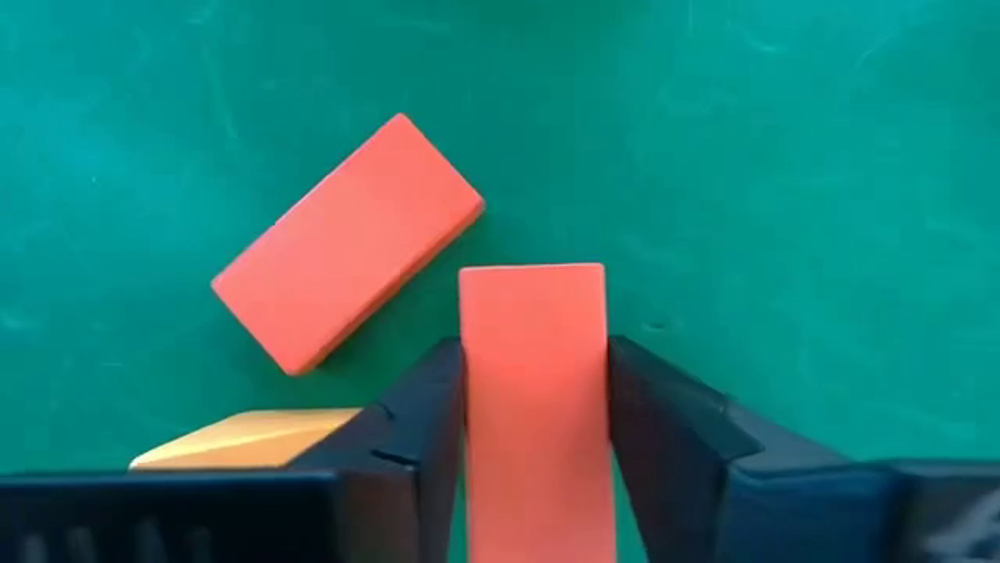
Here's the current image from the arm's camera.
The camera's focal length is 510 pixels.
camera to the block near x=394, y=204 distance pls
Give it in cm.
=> Approx. 11.2 centimetres
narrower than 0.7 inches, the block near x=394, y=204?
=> Nope
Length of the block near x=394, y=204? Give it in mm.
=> Approx. 57 millimetres
